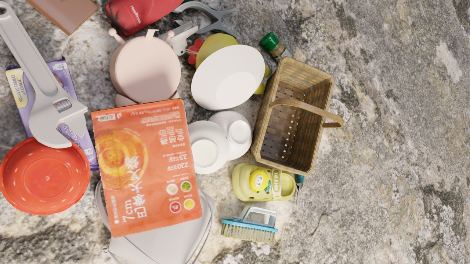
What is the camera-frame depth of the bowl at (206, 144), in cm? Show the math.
Edge pixels: (208, 120), (208, 174)
Physical size across the line of sight: about 11.0 cm
Apparent size = 174 - 120 = 54 px
Focal length: about 340 px
Distance from the camera = focal length * physical size / apparent size = 340 * 11.0 / 54 = 69.3 cm
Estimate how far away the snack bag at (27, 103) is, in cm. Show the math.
Edge pixels: (56, 60), (91, 171)
Physical size across the line of sight: about 20.0 cm
Apparent size = sqrt((91 - 56)^2 + (171 - 60)^2) = 116 px
Distance from the camera = focal length * physical size / apparent size = 340 * 20.0 / 116 = 58.6 cm
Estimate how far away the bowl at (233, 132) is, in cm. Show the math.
Edge pixels: (219, 111), (241, 156)
Physical size across the line of sight: about 11.4 cm
Apparent size = sqrt((241 - 219)^2 + (156 - 111)^2) = 50 px
Distance from the camera = focal length * physical size / apparent size = 340 * 11.4 / 50 = 77.5 cm
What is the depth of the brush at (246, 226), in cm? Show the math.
Edge pixels: (221, 221), (277, 229)
Physical size across the line of sight: about 12.8 cm
Apparent size = sqrt((277 - 221)^2 + (229 - 221)^2) = 57 px
Distance from the camera = focal length * physical size / apparent size = 340 * 12.8 / 57 = 76.4 cm
